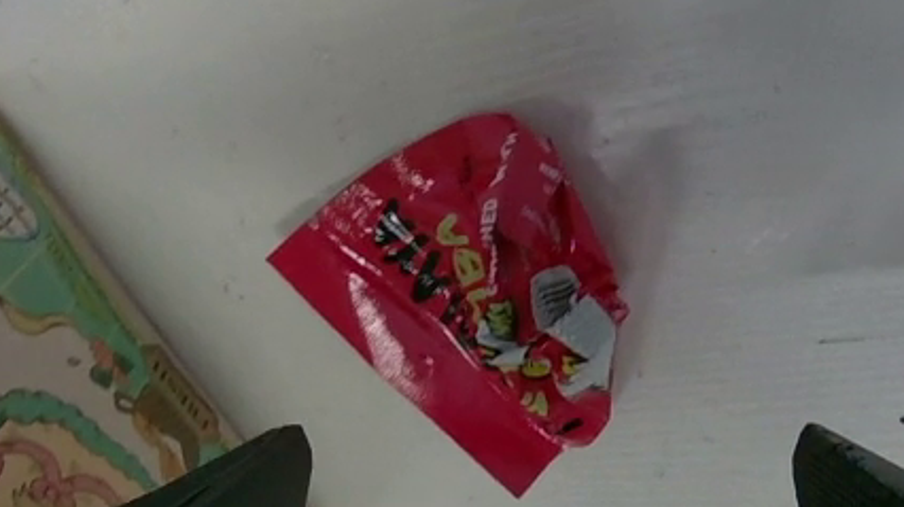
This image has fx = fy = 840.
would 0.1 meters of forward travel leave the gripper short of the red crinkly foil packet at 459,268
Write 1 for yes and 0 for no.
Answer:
0
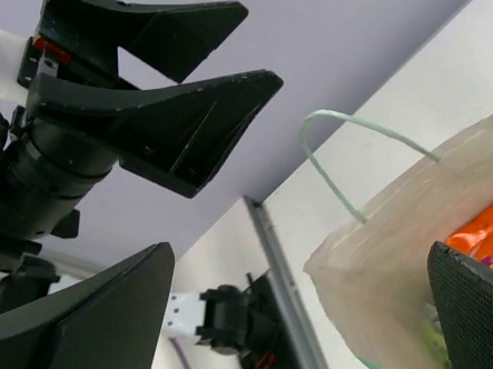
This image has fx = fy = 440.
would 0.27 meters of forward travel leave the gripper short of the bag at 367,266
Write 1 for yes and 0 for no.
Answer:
0
